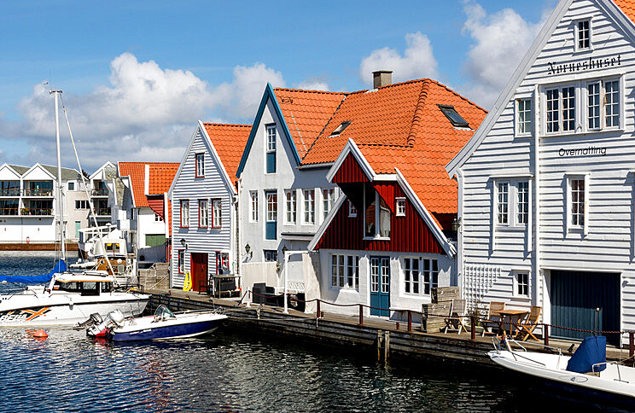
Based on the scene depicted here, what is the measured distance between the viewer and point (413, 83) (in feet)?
150

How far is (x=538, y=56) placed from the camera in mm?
31655

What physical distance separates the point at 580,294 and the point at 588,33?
9754mm

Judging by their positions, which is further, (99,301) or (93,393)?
(99,301)

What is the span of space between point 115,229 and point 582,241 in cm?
5470

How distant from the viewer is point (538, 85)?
104ft

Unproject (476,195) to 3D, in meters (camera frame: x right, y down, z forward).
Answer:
(6.69, -0.45, 34.20)

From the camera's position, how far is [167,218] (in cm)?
6133

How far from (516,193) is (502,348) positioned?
6.43 metres

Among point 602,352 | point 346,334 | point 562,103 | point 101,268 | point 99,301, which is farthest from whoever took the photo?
point 101,268

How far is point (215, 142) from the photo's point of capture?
5417 cm

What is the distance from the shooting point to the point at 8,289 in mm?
67881

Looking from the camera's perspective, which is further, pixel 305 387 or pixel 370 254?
pixel 370 254

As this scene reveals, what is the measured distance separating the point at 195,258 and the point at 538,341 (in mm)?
29862

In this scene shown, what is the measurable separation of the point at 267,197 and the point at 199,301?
25.2 ft

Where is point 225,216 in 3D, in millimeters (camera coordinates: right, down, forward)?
(-5923, 634, 52148)

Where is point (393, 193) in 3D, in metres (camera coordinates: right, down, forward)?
(3.53, -0.61, 37.55)

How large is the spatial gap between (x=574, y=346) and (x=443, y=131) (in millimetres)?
16159

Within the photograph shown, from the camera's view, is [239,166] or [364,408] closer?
[364,408]

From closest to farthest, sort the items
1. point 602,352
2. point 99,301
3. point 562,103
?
1. point 602,352
2. point 562,103
3. point 99,301

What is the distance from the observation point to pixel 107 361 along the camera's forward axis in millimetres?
36670

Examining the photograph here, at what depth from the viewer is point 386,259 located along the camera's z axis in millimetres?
38407

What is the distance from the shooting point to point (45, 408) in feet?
92.0
